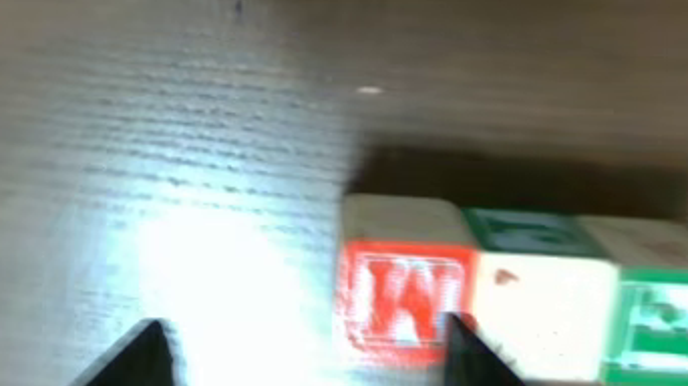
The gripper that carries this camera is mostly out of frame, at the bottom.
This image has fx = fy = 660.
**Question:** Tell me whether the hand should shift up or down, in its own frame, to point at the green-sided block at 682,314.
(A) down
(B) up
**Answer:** A

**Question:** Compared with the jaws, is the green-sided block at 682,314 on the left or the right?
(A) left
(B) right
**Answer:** B

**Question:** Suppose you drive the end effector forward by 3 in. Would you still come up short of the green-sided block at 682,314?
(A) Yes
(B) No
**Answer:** B

